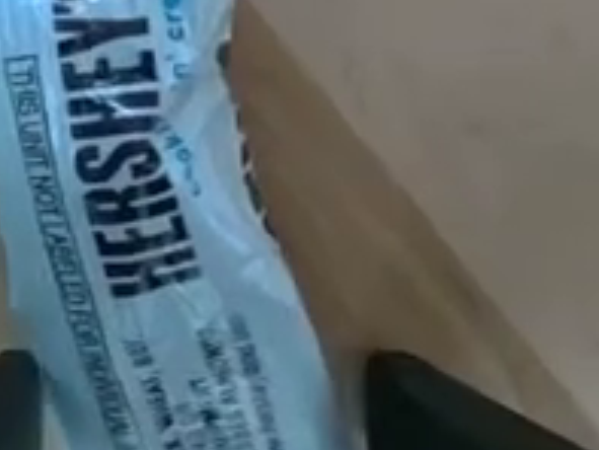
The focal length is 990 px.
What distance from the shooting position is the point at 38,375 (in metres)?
0.10

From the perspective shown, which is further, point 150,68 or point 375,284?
point 375,284

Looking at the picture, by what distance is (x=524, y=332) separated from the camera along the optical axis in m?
0.11

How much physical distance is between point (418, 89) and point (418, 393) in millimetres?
30

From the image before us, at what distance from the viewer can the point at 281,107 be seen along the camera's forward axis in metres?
0.10

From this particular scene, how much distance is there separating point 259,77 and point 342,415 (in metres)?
0.04

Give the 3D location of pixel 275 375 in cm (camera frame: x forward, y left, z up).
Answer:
(9.8, 0.3, -1.5)

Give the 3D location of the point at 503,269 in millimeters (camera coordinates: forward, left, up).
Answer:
(110, -21, -5)

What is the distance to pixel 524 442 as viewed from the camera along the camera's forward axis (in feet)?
0.29

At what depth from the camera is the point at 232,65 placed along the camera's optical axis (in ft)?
0.33

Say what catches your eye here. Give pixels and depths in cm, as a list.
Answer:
- blue-and-white bar (147, 199): 8.9 cm

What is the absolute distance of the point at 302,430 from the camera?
10.1 cm

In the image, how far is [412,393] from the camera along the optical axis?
9.9 cm

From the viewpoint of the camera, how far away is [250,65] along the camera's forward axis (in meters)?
0.10

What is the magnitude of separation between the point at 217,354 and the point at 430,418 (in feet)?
0.07

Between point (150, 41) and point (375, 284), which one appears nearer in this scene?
point (150, 41)
